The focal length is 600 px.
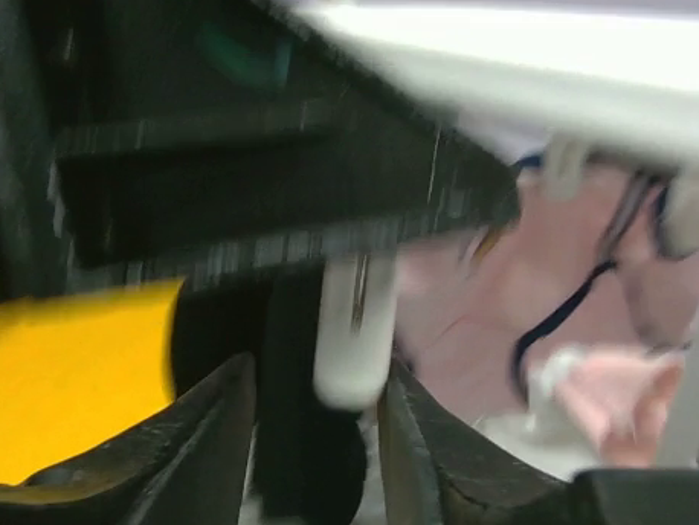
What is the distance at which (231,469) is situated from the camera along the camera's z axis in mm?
115

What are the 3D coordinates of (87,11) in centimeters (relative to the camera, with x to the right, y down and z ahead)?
(-4.4, -4.2, 10.1)

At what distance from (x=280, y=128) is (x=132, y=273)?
36mm

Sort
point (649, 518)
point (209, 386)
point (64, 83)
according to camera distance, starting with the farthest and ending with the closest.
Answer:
point (209, 386)
point (64, 83)
point (649, 518)

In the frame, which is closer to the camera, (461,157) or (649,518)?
(649,518)

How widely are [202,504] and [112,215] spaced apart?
4.9cm

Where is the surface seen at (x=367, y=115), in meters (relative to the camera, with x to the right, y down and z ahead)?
(0.003, -0.027, 0.111)

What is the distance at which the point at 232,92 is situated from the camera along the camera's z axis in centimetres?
10.7

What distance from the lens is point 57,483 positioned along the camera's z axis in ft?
0.229

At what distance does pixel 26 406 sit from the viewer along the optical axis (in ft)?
1.772

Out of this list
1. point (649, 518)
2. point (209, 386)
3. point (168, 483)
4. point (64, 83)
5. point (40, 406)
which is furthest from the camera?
point (40, 406)

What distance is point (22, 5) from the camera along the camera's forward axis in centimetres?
9.2

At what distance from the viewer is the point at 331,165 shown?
0.110m

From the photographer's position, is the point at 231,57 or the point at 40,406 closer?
the point at 231,57

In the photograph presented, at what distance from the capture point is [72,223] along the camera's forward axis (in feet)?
0.307

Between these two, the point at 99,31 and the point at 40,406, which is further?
the point at 40,406

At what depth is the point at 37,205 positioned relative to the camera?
0.091 m

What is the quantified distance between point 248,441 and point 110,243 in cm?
6.0

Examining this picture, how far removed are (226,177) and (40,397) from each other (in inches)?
21.07

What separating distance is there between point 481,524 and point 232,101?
0.279 feet

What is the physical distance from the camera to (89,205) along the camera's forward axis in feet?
0.315

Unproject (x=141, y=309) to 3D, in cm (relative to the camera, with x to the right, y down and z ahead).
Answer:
(-21.7, 4.9, 61.7)

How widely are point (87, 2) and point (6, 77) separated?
0.069ft
